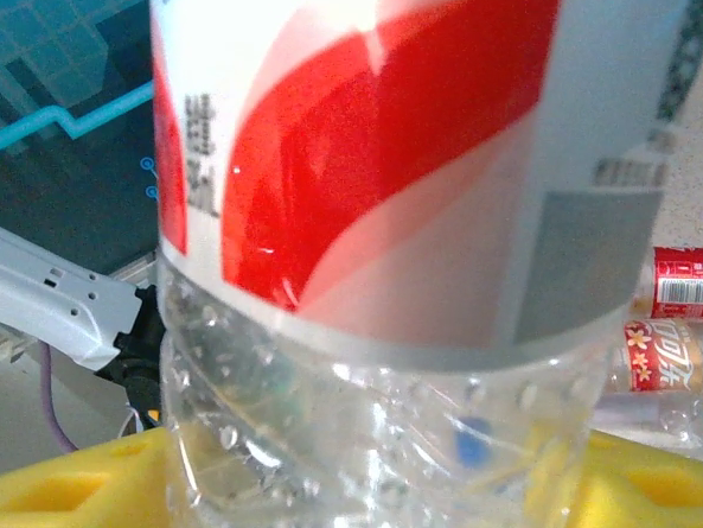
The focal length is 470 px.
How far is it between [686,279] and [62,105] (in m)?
0.672

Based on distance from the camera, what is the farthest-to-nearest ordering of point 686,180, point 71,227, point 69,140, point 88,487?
point 71,227, point 69,140, point 686,180, point 88,487

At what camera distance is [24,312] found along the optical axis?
33.3 centimetres

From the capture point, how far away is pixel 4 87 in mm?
524

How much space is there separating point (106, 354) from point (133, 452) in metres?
0.323

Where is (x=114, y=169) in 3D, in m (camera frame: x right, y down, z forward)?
(-0.319, -0.128, 0.623)

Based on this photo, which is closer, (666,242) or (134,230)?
(666,242)

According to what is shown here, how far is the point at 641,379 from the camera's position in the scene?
1.068 feet

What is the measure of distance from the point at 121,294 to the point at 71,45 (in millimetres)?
340

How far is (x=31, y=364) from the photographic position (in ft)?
1.959

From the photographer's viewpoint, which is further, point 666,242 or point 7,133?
point 7,133

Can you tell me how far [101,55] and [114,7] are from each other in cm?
5.5

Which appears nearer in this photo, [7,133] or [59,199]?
[7,133]

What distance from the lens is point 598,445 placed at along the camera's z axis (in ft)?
0.256

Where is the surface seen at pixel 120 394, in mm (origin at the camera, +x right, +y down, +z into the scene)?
(-274, 154, 542)

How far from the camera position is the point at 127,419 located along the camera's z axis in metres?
0.501

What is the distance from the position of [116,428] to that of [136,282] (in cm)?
23.0

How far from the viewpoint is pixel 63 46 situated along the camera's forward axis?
524 millimetres

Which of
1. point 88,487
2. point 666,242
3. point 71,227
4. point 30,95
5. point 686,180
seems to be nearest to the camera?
point 88,487

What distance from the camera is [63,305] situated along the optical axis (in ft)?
1.113

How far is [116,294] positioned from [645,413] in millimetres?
420

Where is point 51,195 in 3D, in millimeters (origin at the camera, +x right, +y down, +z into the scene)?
(-398, -91, 610)

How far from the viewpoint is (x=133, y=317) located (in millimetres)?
371
